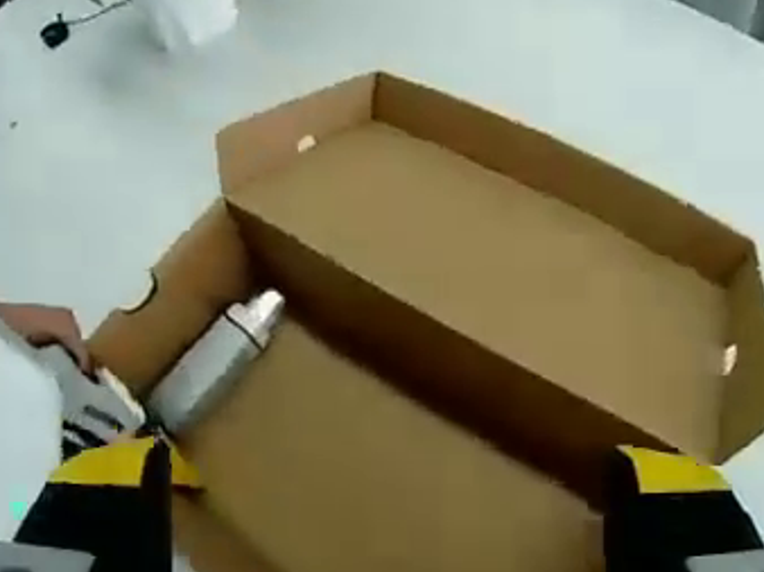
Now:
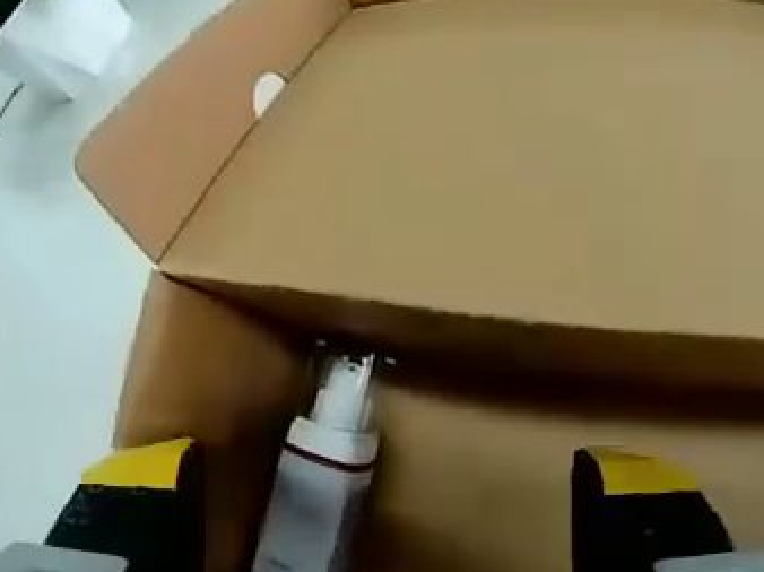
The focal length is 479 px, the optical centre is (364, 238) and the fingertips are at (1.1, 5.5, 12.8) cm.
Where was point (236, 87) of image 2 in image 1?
[295, 135]
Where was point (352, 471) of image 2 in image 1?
[253, 344]
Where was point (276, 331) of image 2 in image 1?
[251, 259]
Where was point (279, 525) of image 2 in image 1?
[198, 354]
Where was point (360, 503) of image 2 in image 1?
[245, 364]
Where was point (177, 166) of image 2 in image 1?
[250, 155]
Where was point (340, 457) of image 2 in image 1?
[252, 334]
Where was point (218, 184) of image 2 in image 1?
[264, 174]
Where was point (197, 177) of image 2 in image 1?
[256, 165]
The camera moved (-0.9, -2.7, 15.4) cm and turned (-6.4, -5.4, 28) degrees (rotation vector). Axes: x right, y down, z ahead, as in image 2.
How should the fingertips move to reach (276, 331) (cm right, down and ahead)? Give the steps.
Same point in image 1: (251, 259)
Lens distortion: small
Corrected for the turn = (251, 259) rotated by (6.4, 5.4, -28) degrees = (306, 247)
Shift in y = 247 - 331 = -84 px
Pixels from centre = 247 - 238 = 9 px
Depth = (focal length × move down - pixels from centre × move ahead) / shift = (479 × (-2.7) - 9 × 15.4) / (-84) = (-1293.3 - 138.6) / (-84) = -1431.9 / (-84) = 17.0 cm
Right of the camera = (x - centre x) × depth / focal length = (276 - 364) × 17.0 / 479 = -3.1 cm
Down from the camera = (y - centre y) × depth / focal length = (331 - 238) × 17.0 / 479 = 3.3 cm
Offset = (right, down, depth) - fingertips = (-3.1, 3.3, 17.0) - (1.1, 5.5, 12.8) = (-4.2, -2.2, 4.2) cm
Would closing now pinch that exact spot? no
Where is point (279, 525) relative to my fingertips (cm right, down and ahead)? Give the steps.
Same point in image 1: (198, 354)
Lens distortion: too large to triangulate
Depth ≈ 15.1 cm
Right of the camera ≈ -3.1 cm
Down from the camera ≈ 10.6 cm
Offset = (right, down, depth) - fingertips = (-3.1, 10.6, 15.1) - (1.1, 5.5, 12.8) = (-4.2, 5.1, 2.3) cm
Would closing now pinch that exact spot? no
